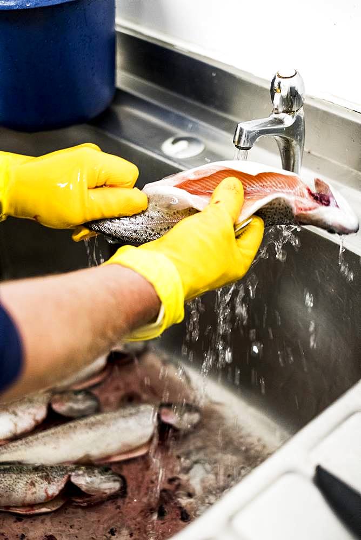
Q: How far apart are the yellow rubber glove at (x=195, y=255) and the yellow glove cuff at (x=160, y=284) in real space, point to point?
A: Approximately 0.075 m
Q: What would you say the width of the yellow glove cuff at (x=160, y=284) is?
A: Approximately 0.093 m
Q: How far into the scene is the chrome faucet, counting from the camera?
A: Approximately 1.029 m
